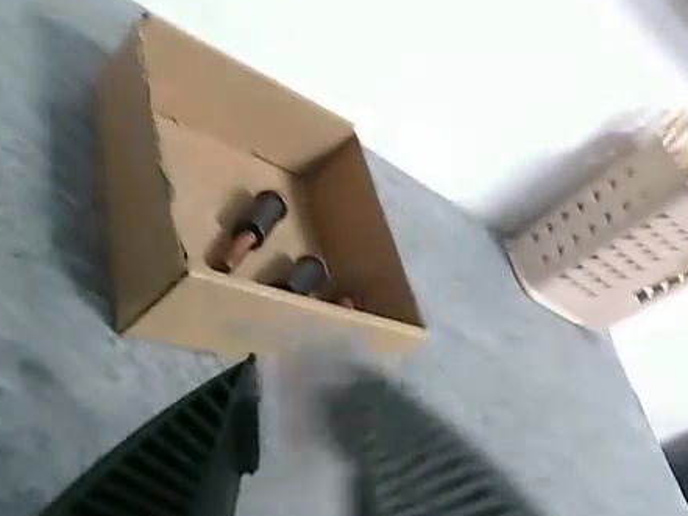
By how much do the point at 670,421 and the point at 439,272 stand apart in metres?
0.87

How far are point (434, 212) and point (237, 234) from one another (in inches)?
11.17

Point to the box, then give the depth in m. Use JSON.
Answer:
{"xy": [138, 215], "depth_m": 0.285}

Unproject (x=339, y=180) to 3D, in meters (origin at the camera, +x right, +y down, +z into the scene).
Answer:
(-0.003, -0.048, 0.437)

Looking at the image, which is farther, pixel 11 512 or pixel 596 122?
pixel 596 122

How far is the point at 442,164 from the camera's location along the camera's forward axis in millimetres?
621

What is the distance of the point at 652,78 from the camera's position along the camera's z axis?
0.60 m

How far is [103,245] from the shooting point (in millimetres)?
299

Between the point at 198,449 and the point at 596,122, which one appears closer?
the point at 198,449

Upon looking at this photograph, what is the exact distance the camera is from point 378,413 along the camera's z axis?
106mm

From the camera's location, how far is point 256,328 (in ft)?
0.98

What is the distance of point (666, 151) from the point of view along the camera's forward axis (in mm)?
627

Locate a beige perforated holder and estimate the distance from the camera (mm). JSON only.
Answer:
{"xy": [629, 223], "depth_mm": 631}

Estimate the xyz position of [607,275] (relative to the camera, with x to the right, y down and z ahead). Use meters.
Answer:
(0.247, 0.016, 0.678)

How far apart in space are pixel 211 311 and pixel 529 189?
46.4 centimetres

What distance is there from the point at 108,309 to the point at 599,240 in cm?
48.8

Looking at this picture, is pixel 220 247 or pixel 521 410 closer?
pixel 220 247

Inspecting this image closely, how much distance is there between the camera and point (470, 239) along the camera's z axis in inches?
25.16

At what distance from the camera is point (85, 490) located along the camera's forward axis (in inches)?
3.61
